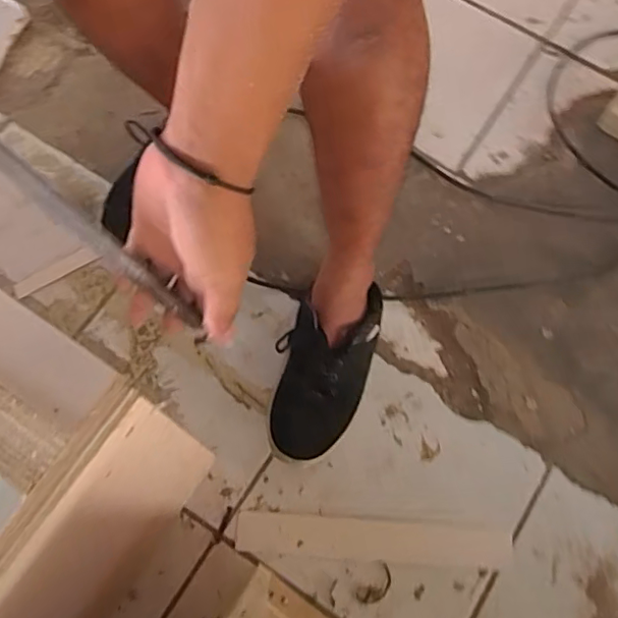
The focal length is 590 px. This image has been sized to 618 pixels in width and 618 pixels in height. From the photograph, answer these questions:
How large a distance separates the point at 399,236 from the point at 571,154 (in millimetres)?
291

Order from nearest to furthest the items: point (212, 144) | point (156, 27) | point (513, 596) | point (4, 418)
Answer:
1. point (212, 144)
2. point (4, 418)
3. point (156, 27)
4. point (513, 596)

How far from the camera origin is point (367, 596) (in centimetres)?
69.5

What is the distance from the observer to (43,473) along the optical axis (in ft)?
1.09

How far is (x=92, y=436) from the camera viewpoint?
1.123 feet

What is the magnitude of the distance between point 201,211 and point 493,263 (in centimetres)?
60.6

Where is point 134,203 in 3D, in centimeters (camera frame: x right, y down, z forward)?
(-10.8, -6.5, 36.3)

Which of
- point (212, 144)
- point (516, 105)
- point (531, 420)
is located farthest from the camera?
point (516, 105)

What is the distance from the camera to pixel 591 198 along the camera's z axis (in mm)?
851

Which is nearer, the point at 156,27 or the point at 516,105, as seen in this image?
the point at 156,27

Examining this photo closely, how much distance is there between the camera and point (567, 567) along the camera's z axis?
715 millimetres

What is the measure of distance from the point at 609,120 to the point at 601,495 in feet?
1.79

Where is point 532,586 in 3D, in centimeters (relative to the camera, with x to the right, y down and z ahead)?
(27.0, 33.5, 70.3)

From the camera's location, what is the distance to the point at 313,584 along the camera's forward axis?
2.277 feet

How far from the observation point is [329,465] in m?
0.74

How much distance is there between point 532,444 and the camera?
0.76 meters

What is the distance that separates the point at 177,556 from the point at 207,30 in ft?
2.00

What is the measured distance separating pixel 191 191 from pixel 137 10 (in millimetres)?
321

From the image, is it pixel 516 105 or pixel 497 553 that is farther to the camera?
pixel 516 105

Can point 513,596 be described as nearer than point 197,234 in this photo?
No

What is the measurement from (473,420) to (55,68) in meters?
0.81

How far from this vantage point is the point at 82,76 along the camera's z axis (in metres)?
0.92

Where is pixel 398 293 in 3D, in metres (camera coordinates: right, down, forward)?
(0.126, -0.021, 0.821)
